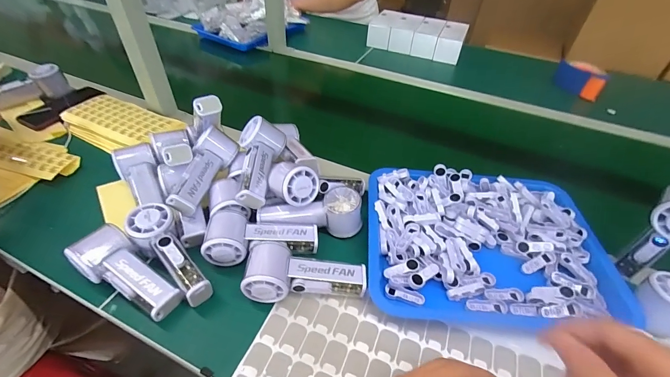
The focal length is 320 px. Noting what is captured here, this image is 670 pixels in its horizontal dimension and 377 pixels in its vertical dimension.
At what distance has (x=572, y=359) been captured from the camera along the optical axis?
22.6cm

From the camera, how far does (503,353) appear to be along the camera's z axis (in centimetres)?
38.3

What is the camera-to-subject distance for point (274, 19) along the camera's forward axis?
94.1 cm

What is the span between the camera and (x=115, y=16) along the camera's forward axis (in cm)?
57.1

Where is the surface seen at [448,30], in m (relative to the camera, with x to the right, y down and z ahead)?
(0.342, -0.473, 0.970)

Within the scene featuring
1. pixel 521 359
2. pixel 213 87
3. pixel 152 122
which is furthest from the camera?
pixel 213 87

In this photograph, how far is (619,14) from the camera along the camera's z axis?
1.37m

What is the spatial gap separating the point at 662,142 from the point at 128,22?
1138mm

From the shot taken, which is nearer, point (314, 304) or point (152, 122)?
point (314, 304)

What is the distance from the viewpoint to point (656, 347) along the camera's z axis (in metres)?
0.20

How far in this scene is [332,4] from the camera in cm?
121.0

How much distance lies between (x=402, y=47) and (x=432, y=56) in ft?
0.32

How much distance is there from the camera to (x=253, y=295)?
398mm

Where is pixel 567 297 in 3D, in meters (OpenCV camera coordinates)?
(0.298, 0.139, 0.415)

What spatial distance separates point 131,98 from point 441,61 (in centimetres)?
86.5

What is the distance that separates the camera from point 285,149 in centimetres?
54.1

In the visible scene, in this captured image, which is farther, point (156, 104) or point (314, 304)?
point (156, 104)

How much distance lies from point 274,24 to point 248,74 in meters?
0.22

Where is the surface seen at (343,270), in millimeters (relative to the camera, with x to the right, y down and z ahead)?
(11, 107, 420)

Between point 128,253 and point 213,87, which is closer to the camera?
point 128,253

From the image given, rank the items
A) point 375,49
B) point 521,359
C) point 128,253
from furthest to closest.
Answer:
1. point 375,49
2. point 128,253
3. point 521,359

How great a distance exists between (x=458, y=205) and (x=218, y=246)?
36.0 cm

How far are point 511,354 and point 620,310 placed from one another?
0.16m
